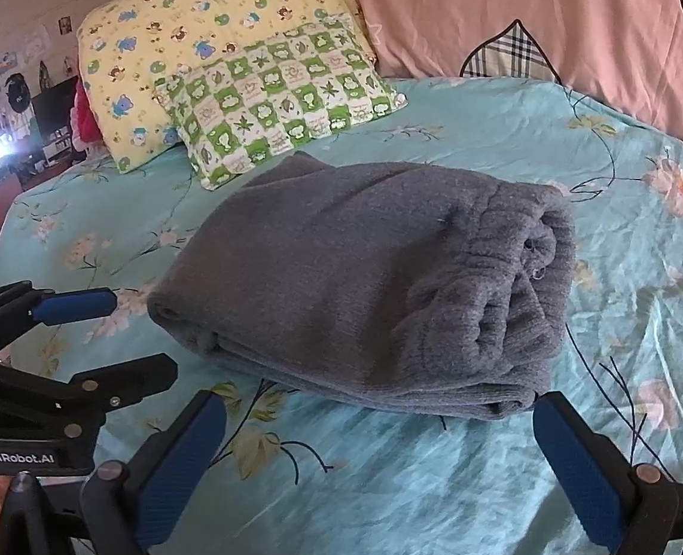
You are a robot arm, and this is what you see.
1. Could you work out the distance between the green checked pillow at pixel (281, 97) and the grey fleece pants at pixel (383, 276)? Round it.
around 42 centimetres
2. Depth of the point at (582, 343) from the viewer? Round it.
around 18 centimetres
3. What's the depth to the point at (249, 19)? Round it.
around 49 centimetres
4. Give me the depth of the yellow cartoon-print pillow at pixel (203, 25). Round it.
around 47 centimetres
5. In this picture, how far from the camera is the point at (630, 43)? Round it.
around 27 centimetres
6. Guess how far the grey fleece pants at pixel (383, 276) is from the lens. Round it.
around 16 centimetres
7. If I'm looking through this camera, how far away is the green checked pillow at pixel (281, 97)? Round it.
around 48 centimetres
